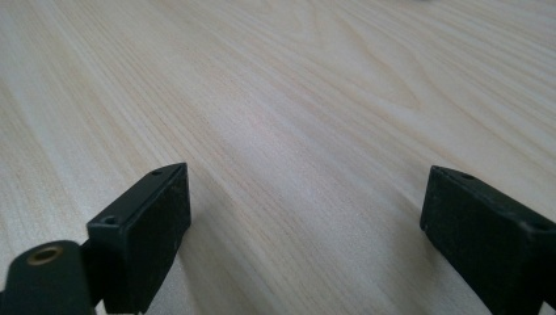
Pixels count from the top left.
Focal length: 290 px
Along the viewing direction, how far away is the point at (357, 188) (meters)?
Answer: 0.110 m.
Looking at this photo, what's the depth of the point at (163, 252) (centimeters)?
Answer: 7.2 cm.
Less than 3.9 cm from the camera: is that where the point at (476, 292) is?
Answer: No.
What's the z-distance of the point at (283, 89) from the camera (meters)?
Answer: 0.133 m.
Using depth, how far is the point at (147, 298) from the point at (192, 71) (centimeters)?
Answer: 10.5 cm.
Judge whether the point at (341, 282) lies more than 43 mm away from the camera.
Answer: Yes.
